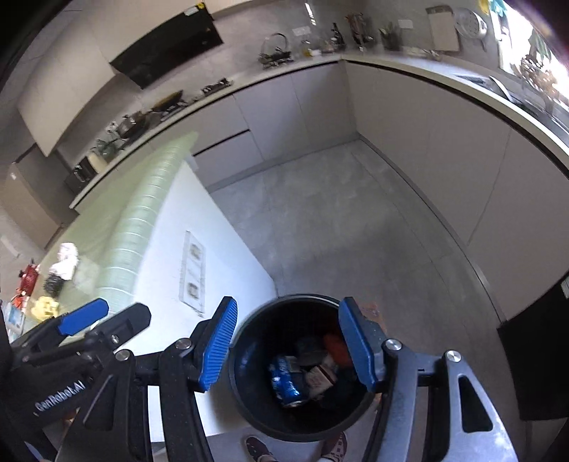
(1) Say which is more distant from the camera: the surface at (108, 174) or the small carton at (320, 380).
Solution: the surface at (108, 174)
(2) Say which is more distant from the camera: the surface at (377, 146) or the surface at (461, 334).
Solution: the surface at (377, 146)
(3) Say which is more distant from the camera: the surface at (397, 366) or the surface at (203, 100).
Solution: the surface at (203, 100)
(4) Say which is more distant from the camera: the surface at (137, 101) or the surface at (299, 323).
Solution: the surface at (137, 101)
